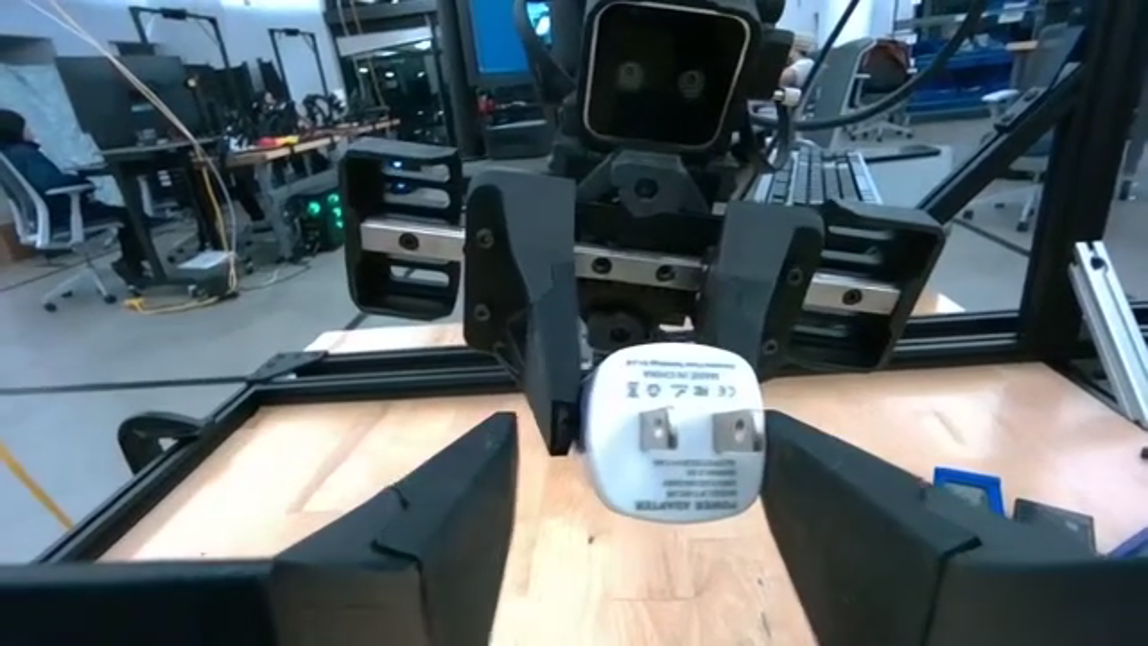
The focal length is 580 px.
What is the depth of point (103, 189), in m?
3.89
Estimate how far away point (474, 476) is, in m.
0.08
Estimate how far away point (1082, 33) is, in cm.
40.3
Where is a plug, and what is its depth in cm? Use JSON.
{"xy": [671, 393], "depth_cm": 9.5}
